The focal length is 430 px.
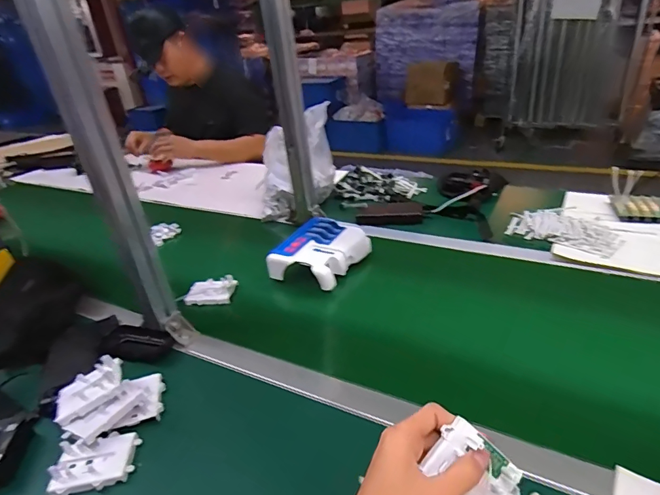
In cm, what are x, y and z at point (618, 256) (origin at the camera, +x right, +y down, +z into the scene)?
(52.5, 1.6, 76.2)

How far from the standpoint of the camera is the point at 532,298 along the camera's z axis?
0.73 meters

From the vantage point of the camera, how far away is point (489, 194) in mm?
1042

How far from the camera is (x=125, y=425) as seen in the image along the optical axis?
21.57 inches

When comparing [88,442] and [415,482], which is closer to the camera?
[415,482]

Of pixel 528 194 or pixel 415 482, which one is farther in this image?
pixel 528 194

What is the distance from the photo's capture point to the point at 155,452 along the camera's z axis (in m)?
0.53

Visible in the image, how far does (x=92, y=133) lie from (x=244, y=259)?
40.00 inches

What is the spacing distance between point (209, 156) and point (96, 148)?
3.380 ft

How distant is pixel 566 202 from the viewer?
973 millimetres

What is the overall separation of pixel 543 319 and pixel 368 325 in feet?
1.03

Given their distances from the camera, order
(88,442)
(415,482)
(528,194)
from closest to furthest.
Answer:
(415,482) → (88,442) → (528,194)

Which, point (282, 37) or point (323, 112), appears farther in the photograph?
point (323, 112)

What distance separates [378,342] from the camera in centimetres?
83.2

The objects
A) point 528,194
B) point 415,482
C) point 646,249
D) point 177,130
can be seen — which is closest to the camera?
point 415,482

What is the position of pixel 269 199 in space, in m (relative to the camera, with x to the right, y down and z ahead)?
(-0.146, -0.118, 1.058)

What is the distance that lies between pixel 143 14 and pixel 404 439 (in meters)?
1.66

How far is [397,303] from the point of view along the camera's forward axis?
2.748ft

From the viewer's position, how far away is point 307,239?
84.1cm

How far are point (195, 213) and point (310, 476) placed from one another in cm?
93.4

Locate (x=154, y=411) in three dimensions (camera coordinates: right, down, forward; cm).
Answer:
(-22.8, 21.4, 56.8)

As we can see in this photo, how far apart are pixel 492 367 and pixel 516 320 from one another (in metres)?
0.09

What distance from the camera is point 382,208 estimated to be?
101.4cm
